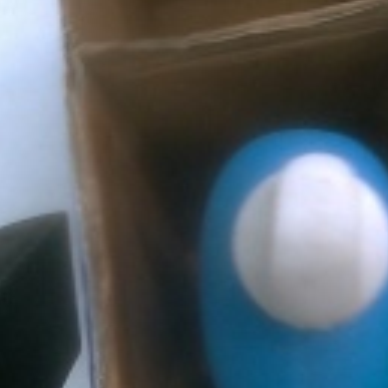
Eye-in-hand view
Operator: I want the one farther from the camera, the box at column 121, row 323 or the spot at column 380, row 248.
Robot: That's the box at column 121, row 323.
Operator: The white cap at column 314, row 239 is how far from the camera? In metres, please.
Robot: Approximately 0.121 m.
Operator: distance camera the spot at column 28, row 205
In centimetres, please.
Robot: 34.3 cm.
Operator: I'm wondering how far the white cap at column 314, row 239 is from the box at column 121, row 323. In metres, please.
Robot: Around 0.062 m.
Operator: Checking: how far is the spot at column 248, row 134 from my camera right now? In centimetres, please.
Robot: 23.1 cm, roughly.
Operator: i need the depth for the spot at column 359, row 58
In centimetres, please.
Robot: The spot at column 359, row 58 sits about 19.0 cm away.
